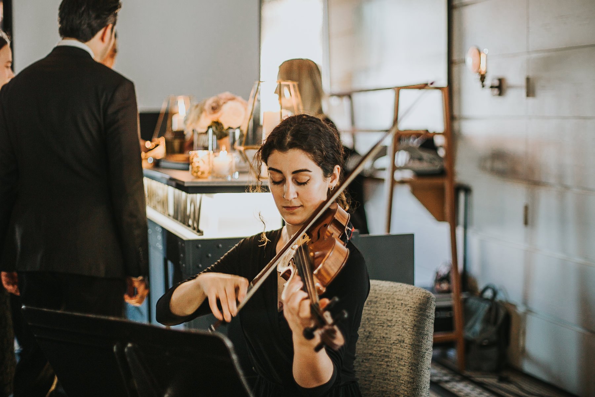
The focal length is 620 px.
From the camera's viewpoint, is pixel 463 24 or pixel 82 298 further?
pixel 463 24

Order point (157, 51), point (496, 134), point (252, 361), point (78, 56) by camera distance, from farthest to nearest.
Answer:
point (157, 51) → point (496, 134) → point (78, 56) → point (252, 361)

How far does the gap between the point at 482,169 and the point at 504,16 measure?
753mm

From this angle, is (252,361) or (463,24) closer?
(252,361)

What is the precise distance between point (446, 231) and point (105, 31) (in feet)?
7.52

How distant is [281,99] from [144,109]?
7.10 feet

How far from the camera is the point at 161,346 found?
0.82 metres

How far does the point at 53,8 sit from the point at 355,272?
314 centimetres

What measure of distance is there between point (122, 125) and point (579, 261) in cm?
192

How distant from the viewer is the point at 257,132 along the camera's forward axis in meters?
2.15

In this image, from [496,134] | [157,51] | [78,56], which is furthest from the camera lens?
[157,51]

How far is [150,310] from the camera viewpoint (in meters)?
2.65

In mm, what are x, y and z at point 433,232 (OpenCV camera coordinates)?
(805, 200, 3688)

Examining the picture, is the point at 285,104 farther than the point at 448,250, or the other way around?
the point at 448,250

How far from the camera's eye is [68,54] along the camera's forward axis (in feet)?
5.99

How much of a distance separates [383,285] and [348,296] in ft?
1.22

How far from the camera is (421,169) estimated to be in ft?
10.3

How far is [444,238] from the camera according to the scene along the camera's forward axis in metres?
3.58

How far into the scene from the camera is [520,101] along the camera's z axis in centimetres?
290

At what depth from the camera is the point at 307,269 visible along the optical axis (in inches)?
42.5

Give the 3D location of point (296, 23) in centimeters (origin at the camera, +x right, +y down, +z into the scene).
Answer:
(-1, -135, 481)

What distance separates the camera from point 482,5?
3.12 m

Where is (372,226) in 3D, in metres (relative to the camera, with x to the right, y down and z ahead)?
(0.55, 0.20, 4.55)
